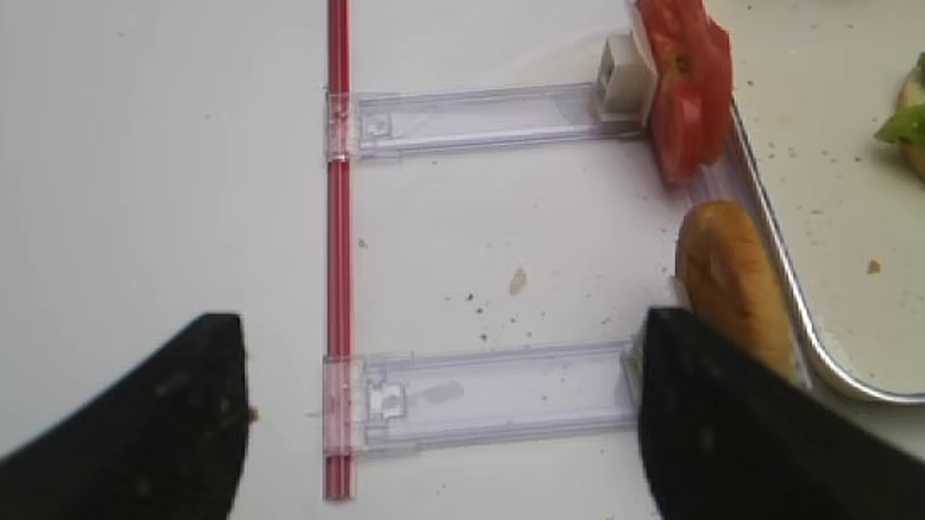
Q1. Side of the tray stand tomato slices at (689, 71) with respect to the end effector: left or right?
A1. Looks like right.

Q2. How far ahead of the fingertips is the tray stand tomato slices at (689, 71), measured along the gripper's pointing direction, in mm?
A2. Something like 238 mm.

